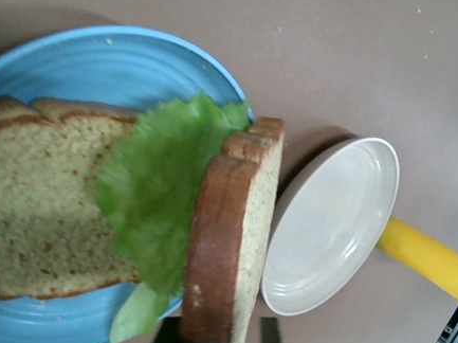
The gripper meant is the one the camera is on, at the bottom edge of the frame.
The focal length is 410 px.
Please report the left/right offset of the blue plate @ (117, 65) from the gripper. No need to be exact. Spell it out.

six centimetres to the left

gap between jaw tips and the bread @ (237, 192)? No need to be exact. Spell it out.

seven centimetres

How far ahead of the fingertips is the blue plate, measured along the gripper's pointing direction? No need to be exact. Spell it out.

five centimetres

